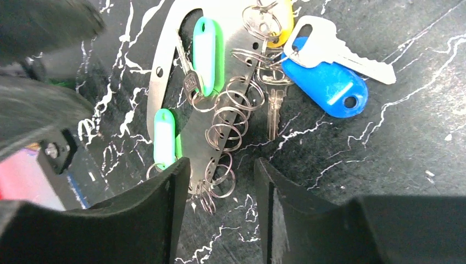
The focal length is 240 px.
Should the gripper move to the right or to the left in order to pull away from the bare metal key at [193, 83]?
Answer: right
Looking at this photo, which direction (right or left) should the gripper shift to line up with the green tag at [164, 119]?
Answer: left
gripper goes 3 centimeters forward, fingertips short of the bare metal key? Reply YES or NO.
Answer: YES
